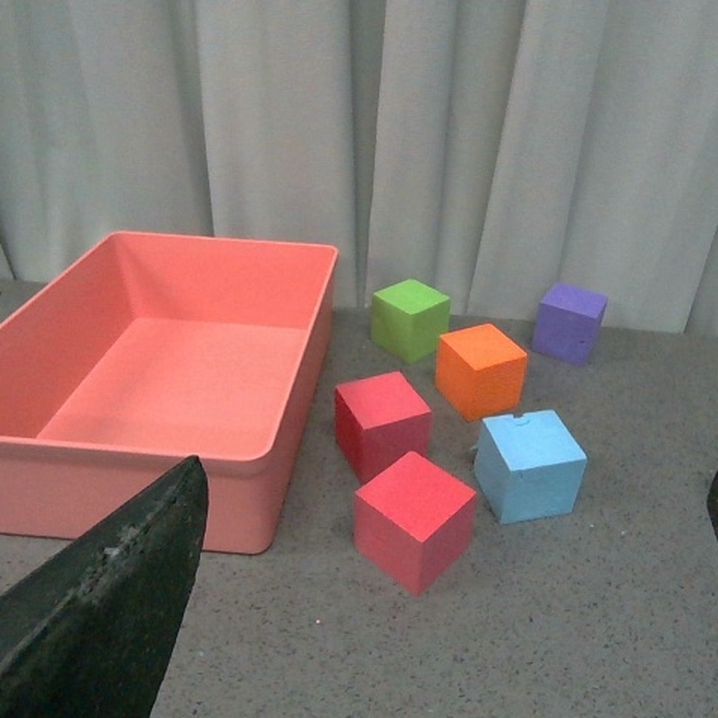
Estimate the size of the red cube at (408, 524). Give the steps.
Physical size ≈ 8.0 cm
Edge pixels: (376, 565), (448, 474)
Size in the image = √((448 - 376)² + (565 - 474)²) = 116 px
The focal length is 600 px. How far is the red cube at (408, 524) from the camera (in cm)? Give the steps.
Distance = focal length × physical size / size in the image = 600 × 8.0 / 116 = 41.4 cm
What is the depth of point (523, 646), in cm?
37.9
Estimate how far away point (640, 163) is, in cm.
62.5
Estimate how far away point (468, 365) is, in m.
0.54
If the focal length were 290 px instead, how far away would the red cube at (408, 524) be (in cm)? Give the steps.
Distance = focal length × physical size / size in the image = 290 × 8.0 / 116 = 20.0 cm
